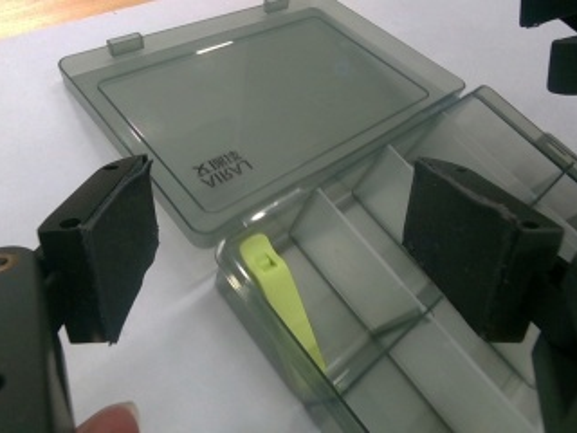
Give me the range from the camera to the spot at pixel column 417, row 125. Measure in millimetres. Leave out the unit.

209

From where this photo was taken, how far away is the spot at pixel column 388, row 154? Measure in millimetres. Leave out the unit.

191

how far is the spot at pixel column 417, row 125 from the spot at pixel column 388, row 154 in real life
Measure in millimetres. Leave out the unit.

32

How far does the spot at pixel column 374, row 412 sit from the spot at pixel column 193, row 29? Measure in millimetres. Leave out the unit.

242

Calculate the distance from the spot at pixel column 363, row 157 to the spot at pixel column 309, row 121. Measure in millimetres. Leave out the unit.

64

